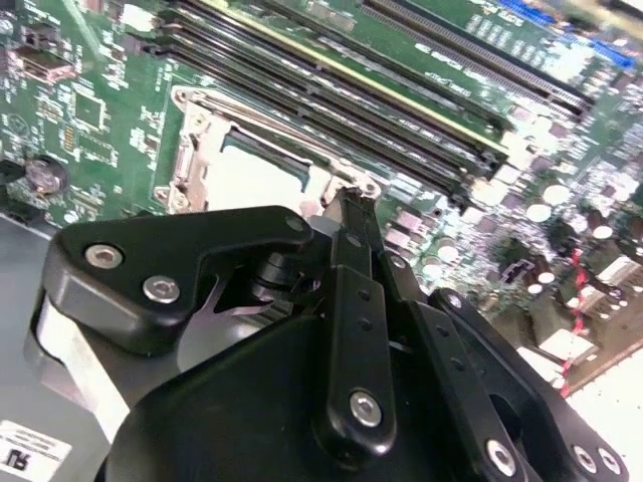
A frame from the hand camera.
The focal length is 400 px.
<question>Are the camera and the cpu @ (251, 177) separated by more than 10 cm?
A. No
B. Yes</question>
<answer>B</answer>
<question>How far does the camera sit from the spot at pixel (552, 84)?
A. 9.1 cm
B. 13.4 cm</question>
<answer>B</answer>
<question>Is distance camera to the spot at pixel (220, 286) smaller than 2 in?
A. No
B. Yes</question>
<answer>A</answer>
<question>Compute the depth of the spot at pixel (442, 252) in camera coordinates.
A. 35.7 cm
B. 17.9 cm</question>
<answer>B</answer>
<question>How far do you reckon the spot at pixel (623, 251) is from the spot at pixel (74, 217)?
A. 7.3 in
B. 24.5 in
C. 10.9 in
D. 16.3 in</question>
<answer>C</answer>
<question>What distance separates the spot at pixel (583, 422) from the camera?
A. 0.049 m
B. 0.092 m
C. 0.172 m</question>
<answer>B</answer>
